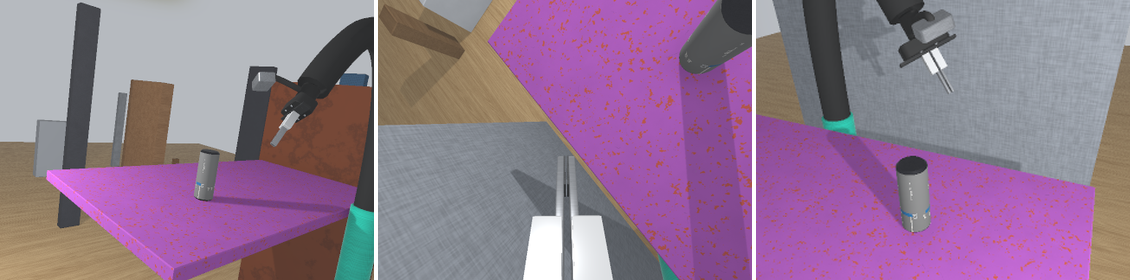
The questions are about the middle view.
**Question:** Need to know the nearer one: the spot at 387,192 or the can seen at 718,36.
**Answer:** the can seen at 718,36

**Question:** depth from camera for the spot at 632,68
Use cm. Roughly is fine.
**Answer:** about 28 centimetres

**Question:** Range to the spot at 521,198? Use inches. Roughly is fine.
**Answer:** about 21 inches

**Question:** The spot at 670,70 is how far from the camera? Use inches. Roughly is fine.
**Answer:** about 11 inches

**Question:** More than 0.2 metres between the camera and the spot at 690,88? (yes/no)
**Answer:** yes

